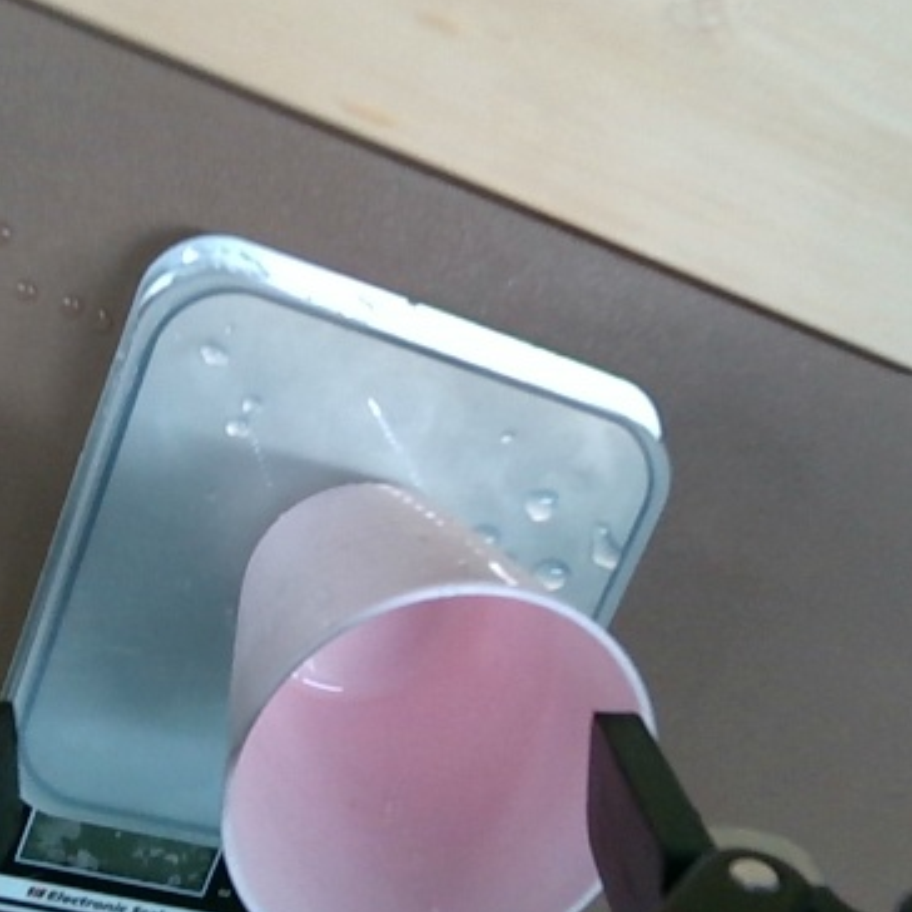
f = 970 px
<question>Tell me whether the cup at (422, 787) is left or right of the end effector.</question>
<answer>right</answer>
<question>How far do the arm's fingertips sit from the scale at (159, 537)? Roughly is fine. Don't use digits.</question>
<answer>eight centimetres</answer>
<question>Compute the depth of the cup at (422, 787) in camera coordinates. Roughly is fine. Don't use digits.</question>
<answer>twenty centimetres</answer>
<question>how about the cup at (422, 787), up or down from the gripper's centerline in the gripper cam?</question>
<answer>down</answer>
